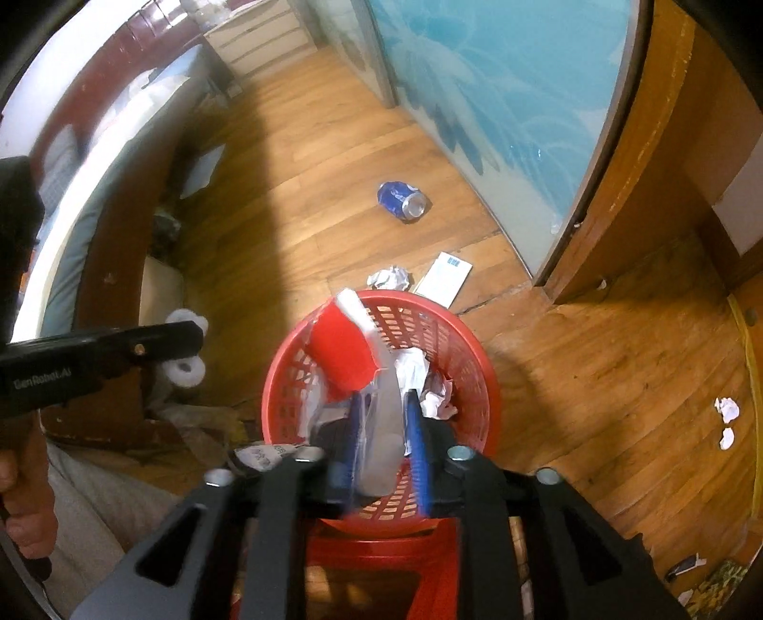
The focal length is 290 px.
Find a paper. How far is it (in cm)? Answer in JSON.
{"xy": [441, 285], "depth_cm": 58.1}
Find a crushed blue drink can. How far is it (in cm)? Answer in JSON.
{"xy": [401, 199], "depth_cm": 60.4}
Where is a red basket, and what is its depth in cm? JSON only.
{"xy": [406, 319], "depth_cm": 37.3}
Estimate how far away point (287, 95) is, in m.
0.985
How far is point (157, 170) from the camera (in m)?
0.479
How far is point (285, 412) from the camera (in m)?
0.357
